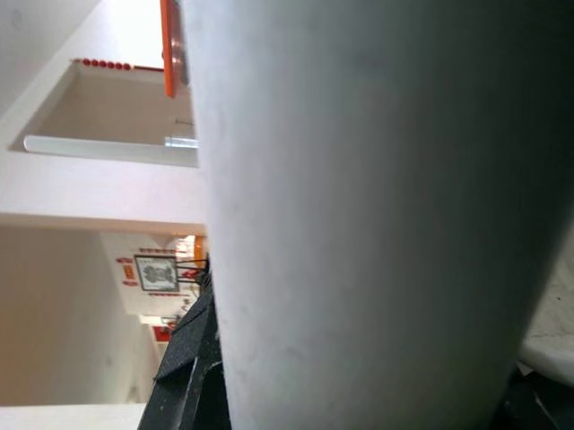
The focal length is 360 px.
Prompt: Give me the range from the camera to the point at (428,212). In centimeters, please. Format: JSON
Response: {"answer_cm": 4.2}

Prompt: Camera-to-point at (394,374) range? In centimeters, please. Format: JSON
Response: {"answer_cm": 5.4}

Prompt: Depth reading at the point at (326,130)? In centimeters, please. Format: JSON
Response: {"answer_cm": 4.0}

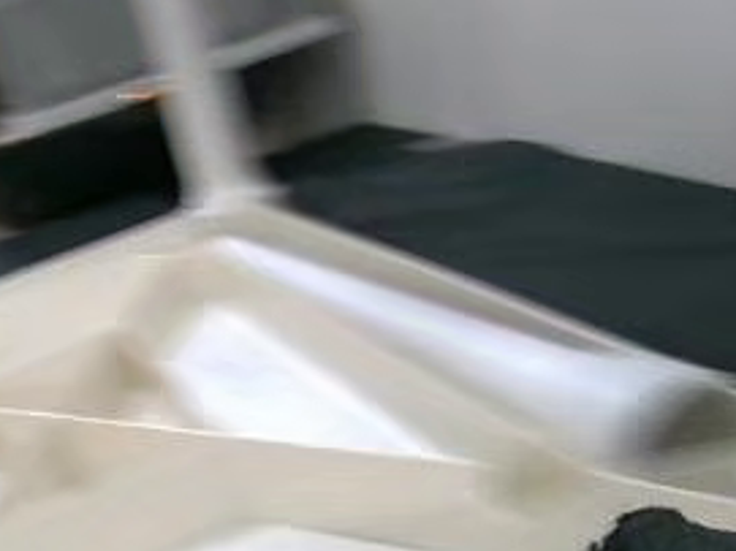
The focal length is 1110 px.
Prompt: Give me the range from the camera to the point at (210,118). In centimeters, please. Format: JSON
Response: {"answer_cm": 70.1}

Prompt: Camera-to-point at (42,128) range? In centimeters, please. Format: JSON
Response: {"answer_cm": 85.9}

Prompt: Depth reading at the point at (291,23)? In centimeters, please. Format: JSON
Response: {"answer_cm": 96.6}

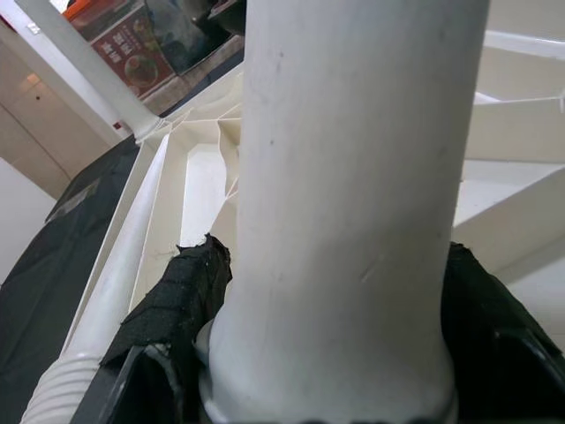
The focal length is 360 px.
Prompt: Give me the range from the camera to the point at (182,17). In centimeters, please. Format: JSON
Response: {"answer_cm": 96.0}

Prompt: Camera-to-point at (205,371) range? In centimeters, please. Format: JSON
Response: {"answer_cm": 6.5}

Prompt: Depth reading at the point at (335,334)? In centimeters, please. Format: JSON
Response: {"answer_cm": 5.4}

